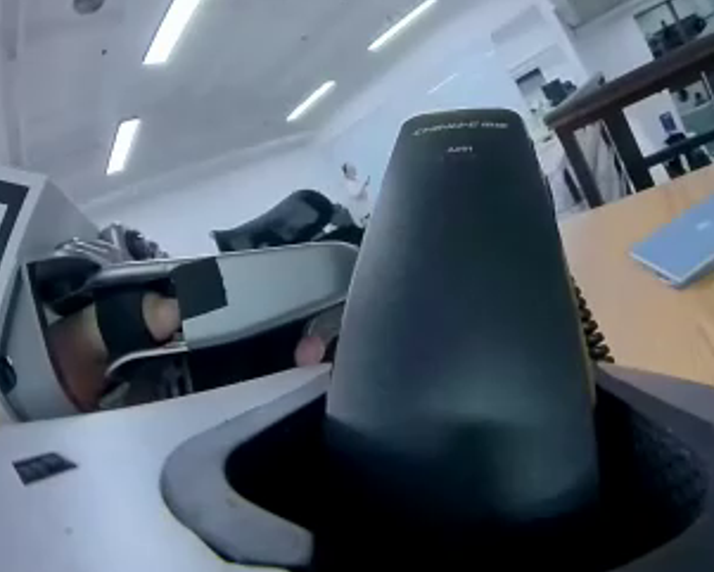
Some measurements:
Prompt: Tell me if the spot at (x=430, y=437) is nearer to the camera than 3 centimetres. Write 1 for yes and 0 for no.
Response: 0

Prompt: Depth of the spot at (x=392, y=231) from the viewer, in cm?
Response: Estimated at 10.8 centimetres.

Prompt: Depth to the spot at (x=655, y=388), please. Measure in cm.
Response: 7.0 centimetres from the camera.

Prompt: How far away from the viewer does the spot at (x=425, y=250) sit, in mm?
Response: Maybe 101 millimetres.

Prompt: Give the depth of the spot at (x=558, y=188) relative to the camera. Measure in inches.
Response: Close to 49.1 inches.

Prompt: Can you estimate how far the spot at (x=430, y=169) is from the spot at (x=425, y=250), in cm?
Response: Roughly 2.9 centimetres.

